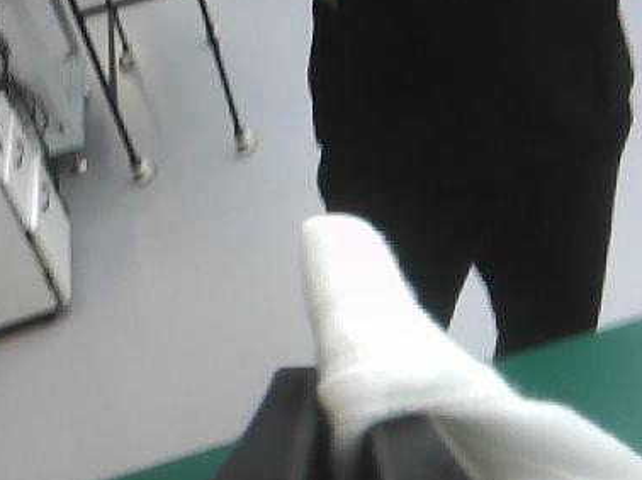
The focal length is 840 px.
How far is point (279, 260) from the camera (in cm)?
235.5
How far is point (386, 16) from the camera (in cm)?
77.2
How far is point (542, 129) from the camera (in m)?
0.857
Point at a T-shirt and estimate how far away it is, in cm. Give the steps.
Location: (471, 51)
Edge pixels: (315, 9), (617, 9)
Size in pixels = 617 - 315 = 302 px
Physical size ~ 29.2 cm
Depth = focal length * physical size / size in pixels = 840 * 29.2 / 302 = 81.2 cm
